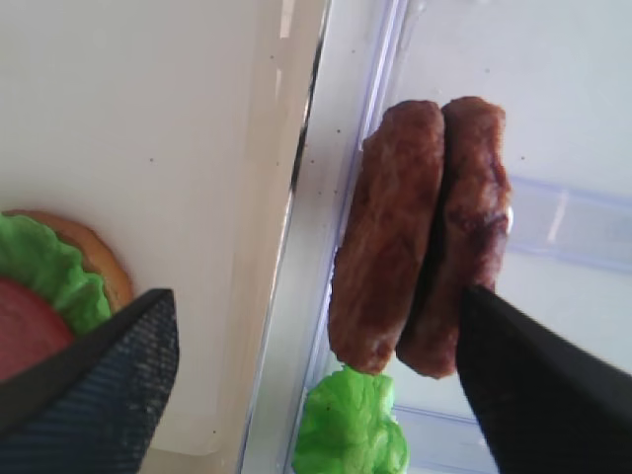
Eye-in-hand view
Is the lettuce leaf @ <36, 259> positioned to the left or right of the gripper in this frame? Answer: Left
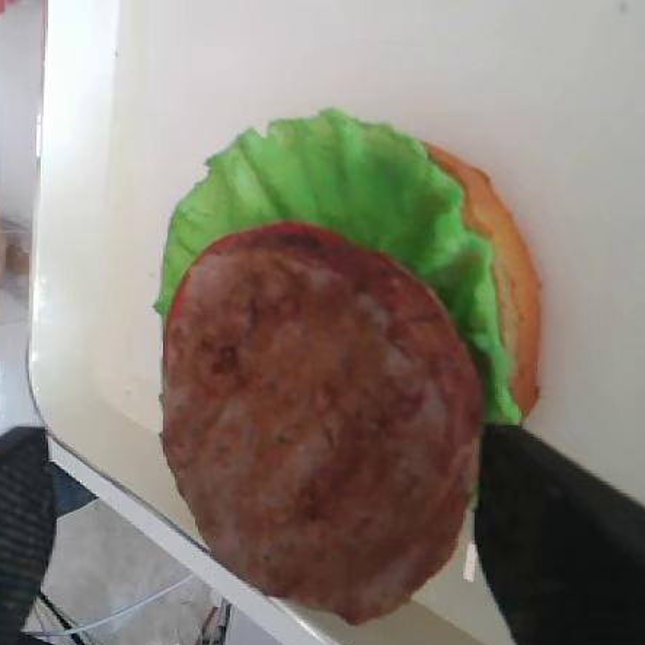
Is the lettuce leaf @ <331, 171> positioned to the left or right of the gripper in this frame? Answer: Right
